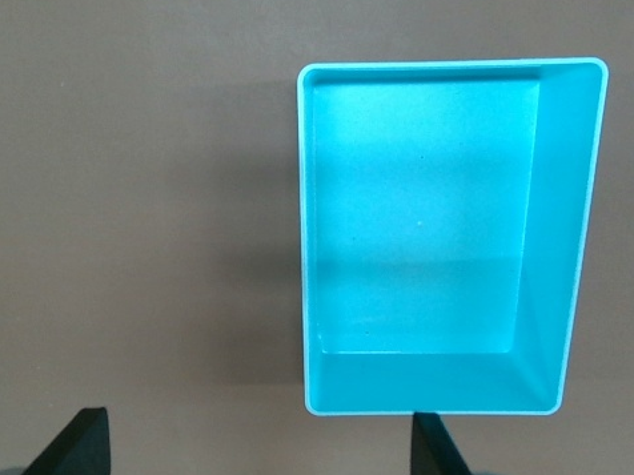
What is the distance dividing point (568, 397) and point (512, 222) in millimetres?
225

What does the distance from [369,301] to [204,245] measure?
188 millimetres

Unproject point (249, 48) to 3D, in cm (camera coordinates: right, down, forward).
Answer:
(-6.5, -18.1, 49.0)

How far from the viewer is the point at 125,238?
0.545 metres

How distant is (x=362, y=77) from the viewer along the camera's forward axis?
0.492 meters

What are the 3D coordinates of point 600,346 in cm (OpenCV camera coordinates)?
(31.4, 12.1, 57.9)

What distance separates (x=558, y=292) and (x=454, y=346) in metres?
0.140

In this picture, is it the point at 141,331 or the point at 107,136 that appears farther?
the point at 141,331

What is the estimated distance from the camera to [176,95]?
50.3 cm

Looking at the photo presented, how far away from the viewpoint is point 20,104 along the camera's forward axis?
50.5 centimetres

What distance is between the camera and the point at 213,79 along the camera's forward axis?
49.8 cm

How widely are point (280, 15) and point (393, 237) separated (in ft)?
0.807

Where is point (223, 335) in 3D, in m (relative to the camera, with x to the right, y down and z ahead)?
(-0.106, 0.111, 0.577)

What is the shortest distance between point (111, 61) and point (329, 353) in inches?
14.95

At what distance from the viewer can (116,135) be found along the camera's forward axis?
51.4 centimetres

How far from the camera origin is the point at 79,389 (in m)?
0.599

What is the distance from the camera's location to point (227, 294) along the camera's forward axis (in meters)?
0.563

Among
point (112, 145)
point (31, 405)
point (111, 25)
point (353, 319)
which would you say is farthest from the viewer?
point (31, 405)

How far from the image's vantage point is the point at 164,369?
590 mm

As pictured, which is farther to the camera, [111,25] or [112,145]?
[112,145]

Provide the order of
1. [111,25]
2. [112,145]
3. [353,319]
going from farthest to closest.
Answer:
[353,319] > [112,145] > [111,25]

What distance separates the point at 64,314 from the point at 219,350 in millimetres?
179
